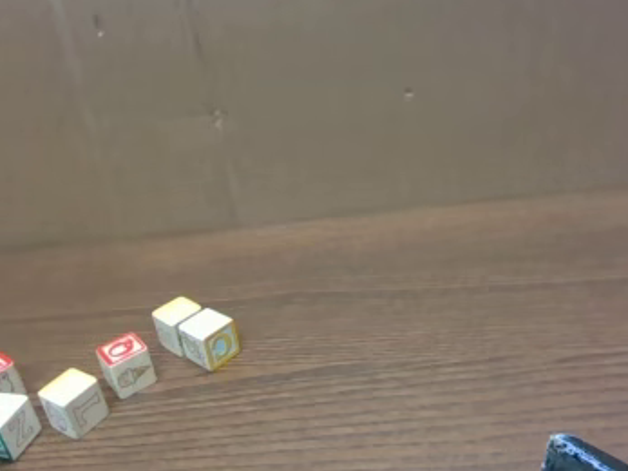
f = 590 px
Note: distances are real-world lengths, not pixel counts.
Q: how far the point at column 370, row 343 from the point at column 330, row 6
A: 32 centimeters
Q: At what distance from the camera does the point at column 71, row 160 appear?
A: 64 centimeters
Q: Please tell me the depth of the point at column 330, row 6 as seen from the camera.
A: 55 centimeters
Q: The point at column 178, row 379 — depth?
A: 42 centimeters
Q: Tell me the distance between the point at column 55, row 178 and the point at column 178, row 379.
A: 35 centimeters
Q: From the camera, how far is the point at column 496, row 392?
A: 36 centimeters
